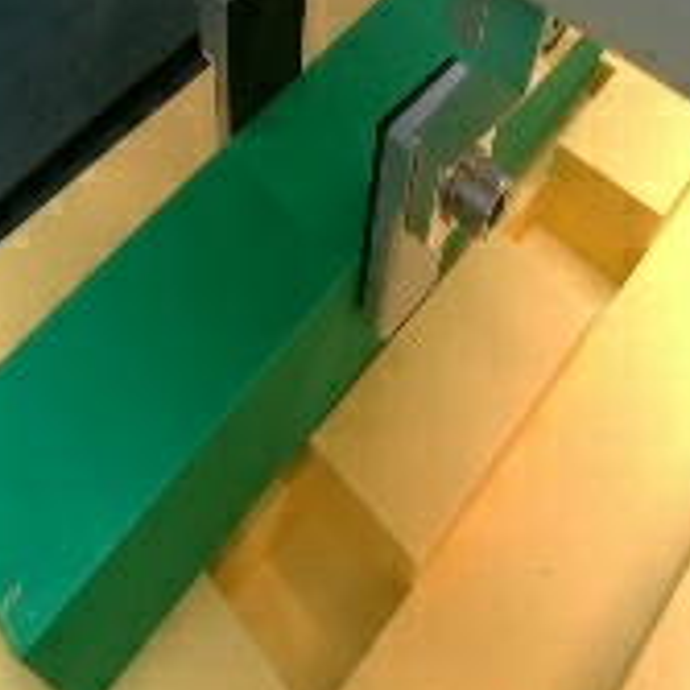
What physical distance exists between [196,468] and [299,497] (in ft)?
0.186

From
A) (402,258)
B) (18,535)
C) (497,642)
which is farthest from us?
(497,642)

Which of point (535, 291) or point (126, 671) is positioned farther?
point (535, 291)

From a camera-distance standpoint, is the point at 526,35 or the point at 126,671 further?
the point at 126,671

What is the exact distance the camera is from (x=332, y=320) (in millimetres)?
128

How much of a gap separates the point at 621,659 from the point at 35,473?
0.394 ft

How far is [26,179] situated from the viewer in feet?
0.841

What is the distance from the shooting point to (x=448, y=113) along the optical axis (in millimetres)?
108

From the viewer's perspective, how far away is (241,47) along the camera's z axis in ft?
0.425

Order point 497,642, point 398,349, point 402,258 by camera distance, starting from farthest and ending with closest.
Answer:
point 398,349 → point 497,642 → point 402,258

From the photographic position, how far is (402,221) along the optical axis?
0.113 metres

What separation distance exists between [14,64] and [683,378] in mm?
252

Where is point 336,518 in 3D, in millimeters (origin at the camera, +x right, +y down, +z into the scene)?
(-2, 33, 163)

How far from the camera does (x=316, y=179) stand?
0.134 metres

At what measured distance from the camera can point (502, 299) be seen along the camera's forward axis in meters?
0.170

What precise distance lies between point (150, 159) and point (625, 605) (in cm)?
15.3

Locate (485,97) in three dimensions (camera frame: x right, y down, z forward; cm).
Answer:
(2.3, -3.1, 11.0)

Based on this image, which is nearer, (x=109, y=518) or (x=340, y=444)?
(x=109, y=518)

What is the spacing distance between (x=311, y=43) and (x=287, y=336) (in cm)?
12.4

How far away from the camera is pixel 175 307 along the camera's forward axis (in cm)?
11.7

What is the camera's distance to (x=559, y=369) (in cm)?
16.3

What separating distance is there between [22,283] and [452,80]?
4.88 inches

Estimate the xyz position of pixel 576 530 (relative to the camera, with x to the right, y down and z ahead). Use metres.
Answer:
(0.052, 0.032, 0.153)
